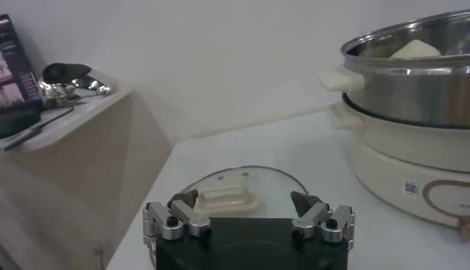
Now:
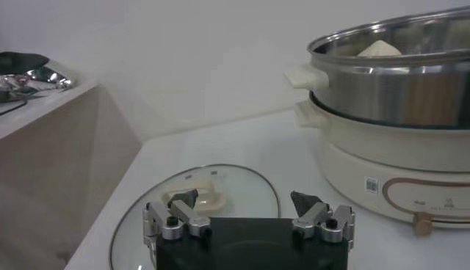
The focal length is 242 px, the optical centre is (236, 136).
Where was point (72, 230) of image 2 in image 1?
[107, 227]
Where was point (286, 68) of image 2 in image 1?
[314, 70]
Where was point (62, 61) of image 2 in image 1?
[101, 69]
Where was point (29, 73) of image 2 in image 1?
[74, 81]
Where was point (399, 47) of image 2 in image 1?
[438, 46]
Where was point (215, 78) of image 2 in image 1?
[243, 81]
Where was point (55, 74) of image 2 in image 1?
[95, 82]
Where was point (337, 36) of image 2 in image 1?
[370, 37]
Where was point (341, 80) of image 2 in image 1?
[376, 81]
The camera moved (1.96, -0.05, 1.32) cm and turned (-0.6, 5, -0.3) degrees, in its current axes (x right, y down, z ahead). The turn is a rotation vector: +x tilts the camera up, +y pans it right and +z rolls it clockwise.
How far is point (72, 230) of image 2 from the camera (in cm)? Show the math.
Match in image 1: (107, 227)
Lens distortion: small
With the camera's turn undone = (107, 227) rotated by (0.6, -5, 0.3) degrees = (79, 228)
Shift in x = 79 - 72 = 7 px, too small to triangulate
Depth by eye: about 92.8 cm
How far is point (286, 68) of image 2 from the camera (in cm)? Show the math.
Match in image 1: (314, 70)
Lens distortion: small
With the camera's turn undone = (314, 70) rotated by (0.6, -5, 0.3) degrees = (292, 69)
Shift in x = 292 - 286 = 6 px, too small to triangulate
Depth by eye: about 65.5 cm
